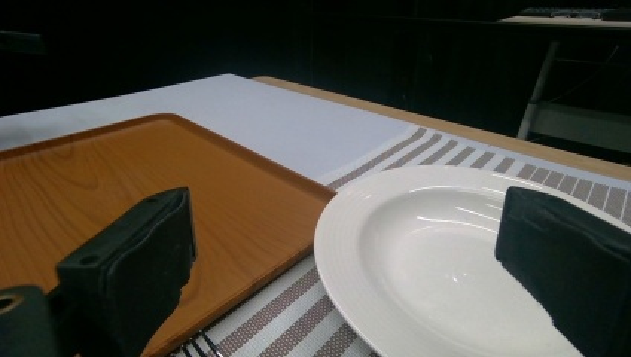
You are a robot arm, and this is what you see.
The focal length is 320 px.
**Which of these two is further from the camera: the spot at pixel [155, 275], the spot at pixel [603, 100]?**
spot at pixel [603, 100]

**Compare the depth of the spot at pixel [601, 63] and the spot at pixel [78, 222]. Which is farther?**
spot at pixel [601, 63]

**In terms of distance to the camera, which is greater: the spot at pixel [433, 26] or the spot at pixel [124, 97]?**
spot at pixel [433, 26]

**Depth to the spot at pixel [594, 107], please. (in centimeters) Just the number.**
133.9

**Let me check the distance from the spot at pixel [433, 26] to the spot at pixel [601, 63]. (in centimeters) Just the number.**
73.0

